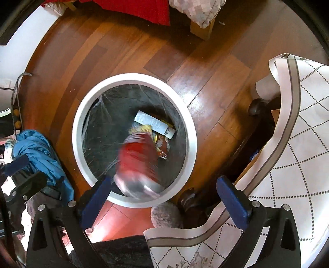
**Question:** Depth reading at the black liner at column 102, row 134? No need to be exact. Don't use digits.
**Answer:** Two hundred ninety-nine millimetres.

**Question:** The point at column 104, row 102 — depth? No need to be exact. Don't use digits.
**Answer:** Two hundred forty-one millimetres.

**Question:** What's the depth to the point at column 206, row 149? No need to be exact. Don't use digits.
**Answer:** Four hundred fifty-one millimetres.

**Question:** Which has the lower depth value, the point at column 216, row 196 or the point at column 136, row 203?
**Answer:** The point at column 136, row 203.

**Question:** Give the 3D distance separating the black liner at column 102, row 134 and the point at column 104, row 102. No need to be exact. Don't use digits.
**Answer:** Ninety-two millimetres.

